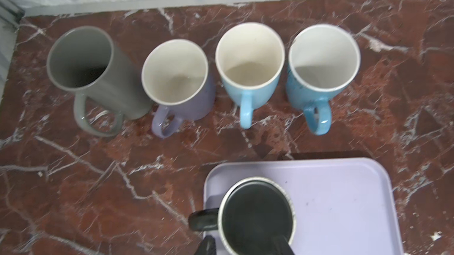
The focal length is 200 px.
If a banner gradually covered the image from the top down, which of the light blue mug seen at x=325, y=50 or the black mug seen at x=254, y=216 would be hidden first? the light blue mug
If the black mug seen at x=254, y=216 tows the light blue mug seen at x=325, y=50 behind it, which way is the pair heading in the image, left or right? left
If the gripper ignored the item closer to the image's bottom edge, which of the light blue mug seen at x=325, y=50 or the black mug seen at x=254, y=216 would it pick? the light blue mug
Which direction, right or left as seen by the camera, moves the light blue mug seen at x=325, y=50 horizontally farther from the black mug seen at x=254, y=216? right
